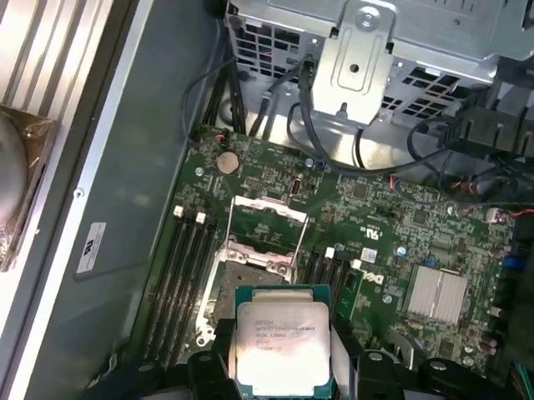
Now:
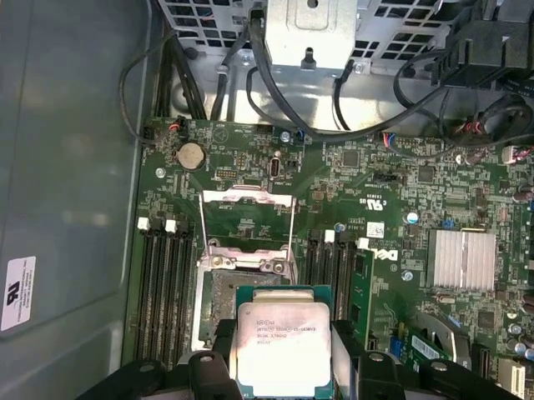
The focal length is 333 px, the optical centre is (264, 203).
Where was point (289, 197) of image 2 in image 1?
[303, 215]
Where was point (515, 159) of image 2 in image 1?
[496, 219]
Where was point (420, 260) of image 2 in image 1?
[400, 288]
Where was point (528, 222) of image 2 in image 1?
[497, 275]
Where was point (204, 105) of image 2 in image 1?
[245, 121]
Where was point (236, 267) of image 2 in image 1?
[247, 262]
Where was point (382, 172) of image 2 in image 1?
[384, 208]
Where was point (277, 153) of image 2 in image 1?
[300, 175]
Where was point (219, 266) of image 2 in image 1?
[232, 259]
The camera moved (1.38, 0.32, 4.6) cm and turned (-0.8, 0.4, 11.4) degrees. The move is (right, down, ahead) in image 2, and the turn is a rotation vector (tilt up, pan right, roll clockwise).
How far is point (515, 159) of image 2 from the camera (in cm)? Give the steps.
Same point in image 1: (496, 219)
Lens distortion: small
Without the rotation = (496, 219) rotated by (0.8, -0.4, -11.4) degrees = (491, 169)
Shift in x = 491 − 515 = -24 px
Pixels from centre = 491 − 264 = 227 px
Depth = (focal length × move right − pixels from centre × move ahead) / shift = (333 × 1.38 − 227 × 4.6) / (-24) = (459.54 − 1044.2) / (-24) = -584.66 / (-24) = 24.4 cm
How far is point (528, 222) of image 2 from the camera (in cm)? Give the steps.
Same point in image 1: (497, 275)
Lens distortion: small
Without the rotation = (497, 275) rotated by (0.8, -0.4, -11.4) degrees = (502, 223)
Shift in x = 502 − 528 = -26 px
Pixels from centre = 502 − 264 = 238 px
Depth = (focal length × move right − pixels from centre × move ahead) / shift = (333 × 1.38 − 238 × 4.6) / (-26) = (459.54 − 1094.8) / (-26) = -635.26 / (-26) = 24.4 cm
